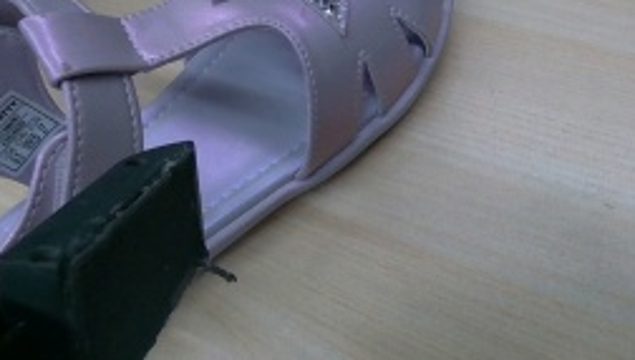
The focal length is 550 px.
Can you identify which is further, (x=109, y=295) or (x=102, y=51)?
(x=102, y=51)

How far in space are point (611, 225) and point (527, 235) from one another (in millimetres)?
22

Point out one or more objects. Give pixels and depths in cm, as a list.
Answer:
- printed insole label (6, 132): 15.9 cm

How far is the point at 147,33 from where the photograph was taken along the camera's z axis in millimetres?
131

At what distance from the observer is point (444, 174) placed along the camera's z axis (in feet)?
0.520

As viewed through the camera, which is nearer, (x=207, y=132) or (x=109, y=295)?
(x=109, y=295)

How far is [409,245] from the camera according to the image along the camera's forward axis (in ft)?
0.501

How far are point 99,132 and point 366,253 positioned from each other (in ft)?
0.246

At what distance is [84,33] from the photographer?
121mm

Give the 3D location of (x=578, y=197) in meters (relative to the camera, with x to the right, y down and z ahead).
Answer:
(0.073, 0.005, 0.146)

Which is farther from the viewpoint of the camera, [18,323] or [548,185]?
[548,185]

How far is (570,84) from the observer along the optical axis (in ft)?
0.524

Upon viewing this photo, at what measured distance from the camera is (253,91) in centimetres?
16.8

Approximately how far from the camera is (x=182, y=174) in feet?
0.291

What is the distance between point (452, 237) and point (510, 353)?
0.108 ft

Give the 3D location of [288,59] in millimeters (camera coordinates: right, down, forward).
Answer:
(-9, -37, 168)

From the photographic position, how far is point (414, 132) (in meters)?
0.166
